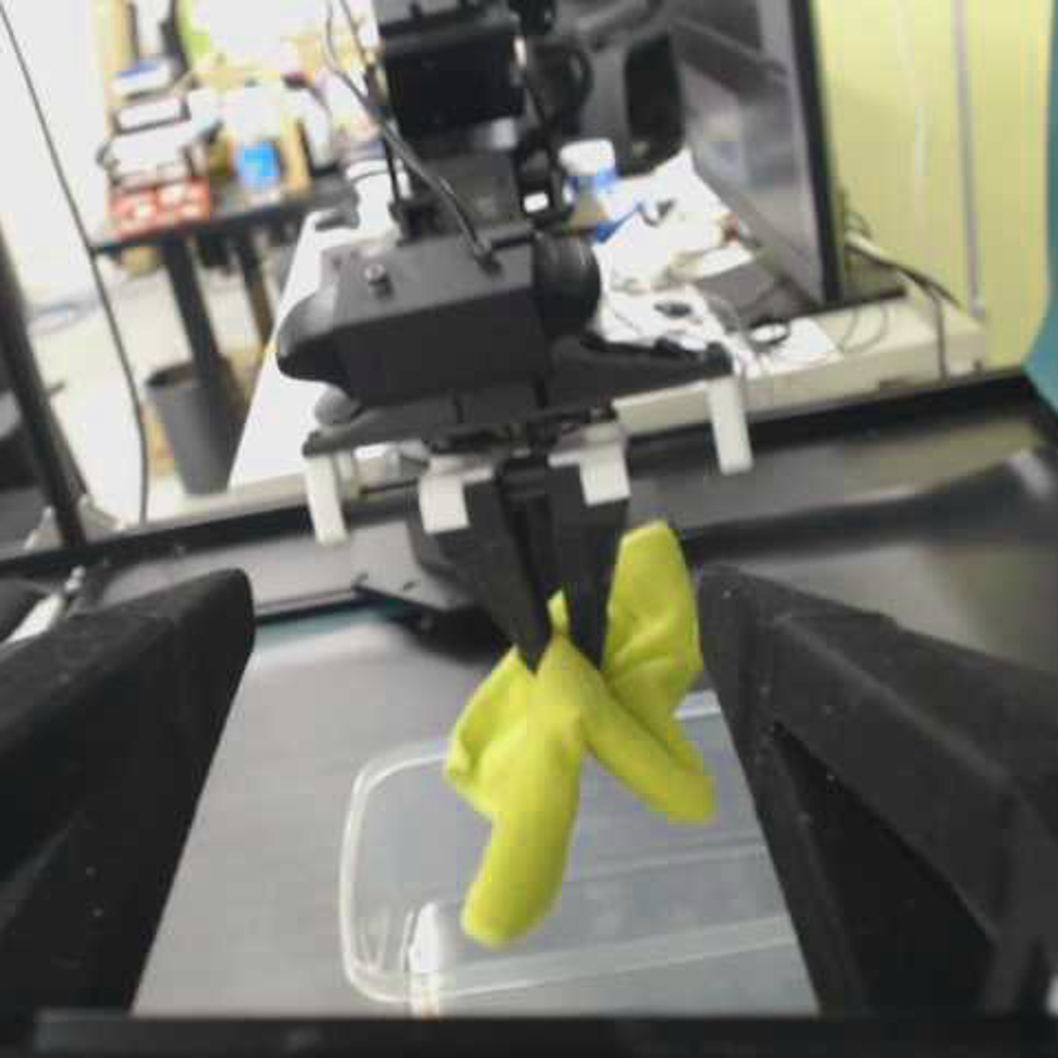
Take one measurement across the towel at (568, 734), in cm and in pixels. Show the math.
Physical size ≈ 6.7 cm
Opposite edges: (447, 747), (680, 723)
Apparent size = sqrt((680 - 447)^2 + (747 - 723)^2) = 234 px
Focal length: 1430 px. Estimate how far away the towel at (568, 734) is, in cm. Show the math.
Depth = focal length * physical size / apparent size = 1430 * 6.7 / 234 = 40.9 cm
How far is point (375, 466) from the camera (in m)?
0.911
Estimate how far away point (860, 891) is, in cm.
12.2
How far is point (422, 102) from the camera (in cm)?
46.1
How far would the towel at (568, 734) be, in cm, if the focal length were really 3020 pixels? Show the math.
Depth = focal length * physical size / apparent size = 3020 * 6.7 / 234 = 86.5 cm
